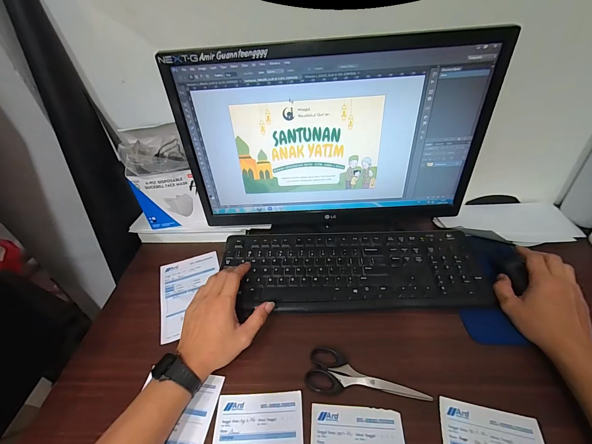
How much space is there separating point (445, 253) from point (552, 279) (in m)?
0.14

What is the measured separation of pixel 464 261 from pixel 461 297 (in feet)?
0.23

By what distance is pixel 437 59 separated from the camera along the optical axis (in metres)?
0.35

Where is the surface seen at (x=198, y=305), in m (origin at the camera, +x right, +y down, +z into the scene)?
(-0.137, 0.118, 0.399)

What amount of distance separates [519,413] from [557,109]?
0.53m

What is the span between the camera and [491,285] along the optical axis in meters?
0.44

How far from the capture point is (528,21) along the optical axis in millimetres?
520

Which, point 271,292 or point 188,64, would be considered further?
point 271,292

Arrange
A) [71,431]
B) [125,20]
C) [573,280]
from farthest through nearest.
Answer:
1. [125,20]
2. [573,280]
3. [71,431]

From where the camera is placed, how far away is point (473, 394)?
35.0 cm

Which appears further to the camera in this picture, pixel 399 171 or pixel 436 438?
pixel 399 171

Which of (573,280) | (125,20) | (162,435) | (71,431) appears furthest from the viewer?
(125,20)

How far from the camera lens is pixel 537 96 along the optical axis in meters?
0.55

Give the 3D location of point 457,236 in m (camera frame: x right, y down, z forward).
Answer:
(0.293, 0.026, 0.512)

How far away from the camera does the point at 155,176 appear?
19.07 inches

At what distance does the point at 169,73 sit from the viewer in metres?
0.36

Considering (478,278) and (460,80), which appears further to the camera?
(478,278)

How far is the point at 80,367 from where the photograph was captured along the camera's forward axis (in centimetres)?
39.4

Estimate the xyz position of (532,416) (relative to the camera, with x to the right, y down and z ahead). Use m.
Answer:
(0.275, 0.227, 0.328)

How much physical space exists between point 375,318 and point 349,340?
2.10 inches

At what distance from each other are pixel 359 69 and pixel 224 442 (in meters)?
0.48

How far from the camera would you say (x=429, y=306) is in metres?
0.43

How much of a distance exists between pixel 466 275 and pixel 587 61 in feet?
1.35
